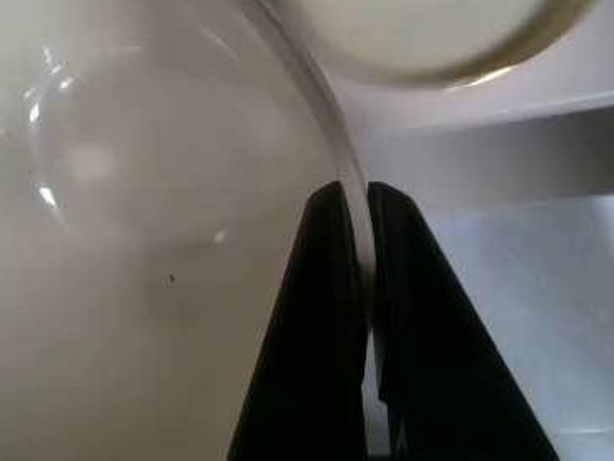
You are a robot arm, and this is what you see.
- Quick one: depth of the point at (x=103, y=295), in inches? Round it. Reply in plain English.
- The depth of the point at (x=103, y=295) is 7 in.
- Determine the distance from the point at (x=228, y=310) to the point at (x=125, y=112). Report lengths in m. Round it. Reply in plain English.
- Straight-line distance, the point at (x=228, y=310) to the point at (x=125, y=112): 0.06 m.
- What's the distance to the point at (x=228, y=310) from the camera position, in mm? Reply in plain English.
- The point at (x=228, y=310) lies at roughly 155 mm from the camera.
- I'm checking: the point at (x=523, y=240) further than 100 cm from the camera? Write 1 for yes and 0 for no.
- 0
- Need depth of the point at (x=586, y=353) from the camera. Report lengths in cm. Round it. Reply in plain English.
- The point at (x=586, y=353) sits 57 cm from the camera.
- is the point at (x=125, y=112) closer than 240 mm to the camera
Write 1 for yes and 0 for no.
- 1
